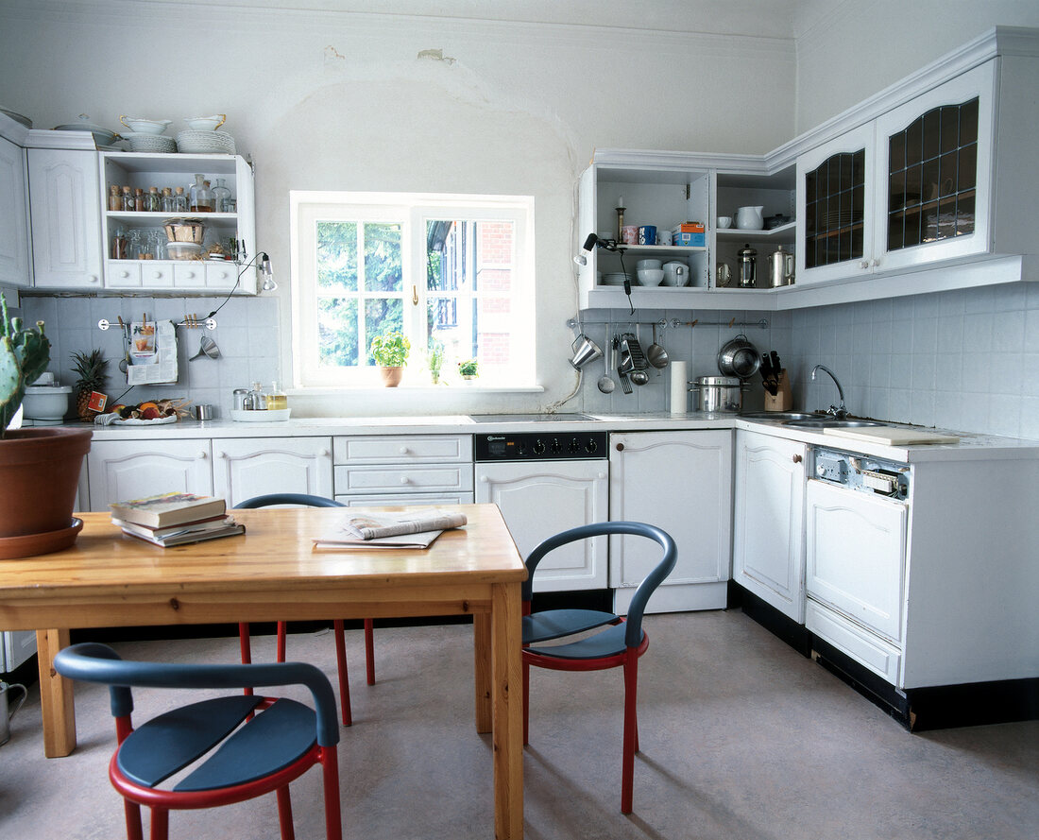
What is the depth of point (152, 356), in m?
3.39
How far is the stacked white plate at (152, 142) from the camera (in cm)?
315.8
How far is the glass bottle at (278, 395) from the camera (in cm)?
325.0
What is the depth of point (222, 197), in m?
3.31
